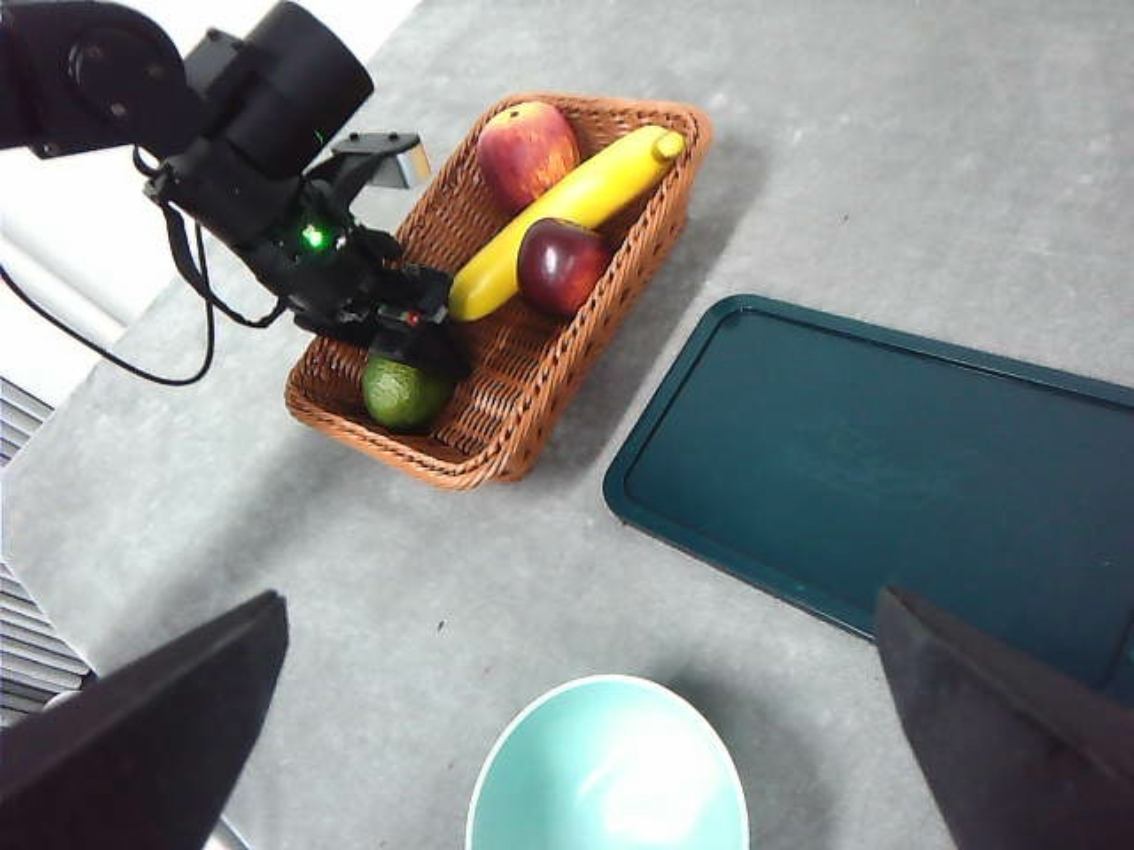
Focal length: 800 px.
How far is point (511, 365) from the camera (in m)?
0.534
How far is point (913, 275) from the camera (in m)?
0.463
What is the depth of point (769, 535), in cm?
41.3
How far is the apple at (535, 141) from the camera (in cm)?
55.4
